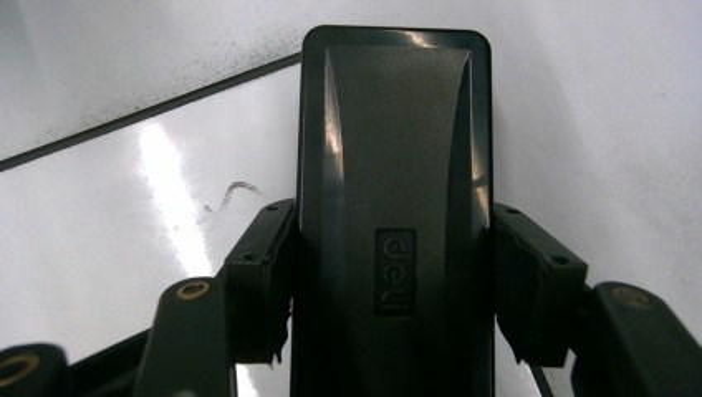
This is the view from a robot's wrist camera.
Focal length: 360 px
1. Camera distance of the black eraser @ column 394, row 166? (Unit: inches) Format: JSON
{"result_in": 3.1}
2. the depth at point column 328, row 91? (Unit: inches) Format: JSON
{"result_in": 3.1}
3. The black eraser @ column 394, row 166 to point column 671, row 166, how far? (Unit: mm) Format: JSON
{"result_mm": 113}
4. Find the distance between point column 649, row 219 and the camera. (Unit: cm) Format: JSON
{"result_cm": 12.3}
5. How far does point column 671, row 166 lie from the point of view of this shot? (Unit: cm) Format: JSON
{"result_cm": 12.5}
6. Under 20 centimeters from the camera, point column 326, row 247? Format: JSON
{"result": true}
